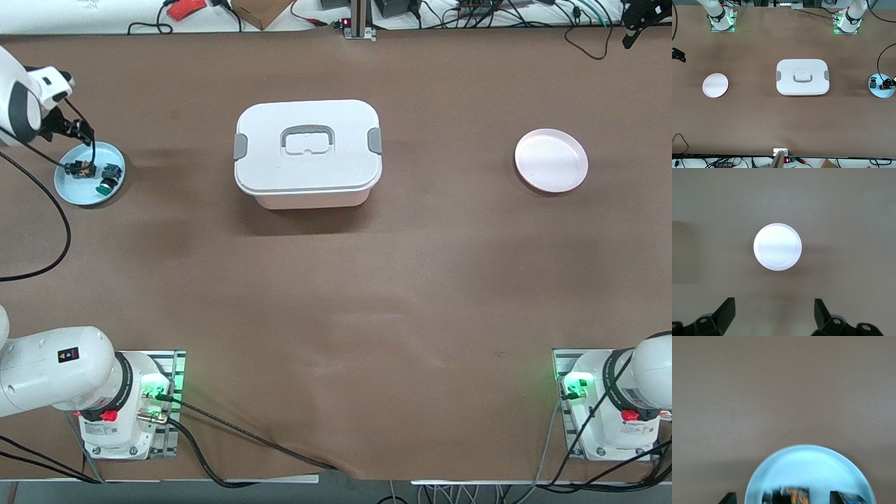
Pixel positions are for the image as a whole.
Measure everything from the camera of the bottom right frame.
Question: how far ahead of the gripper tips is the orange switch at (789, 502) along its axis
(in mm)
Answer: 51

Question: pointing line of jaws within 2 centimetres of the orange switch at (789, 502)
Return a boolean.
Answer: False

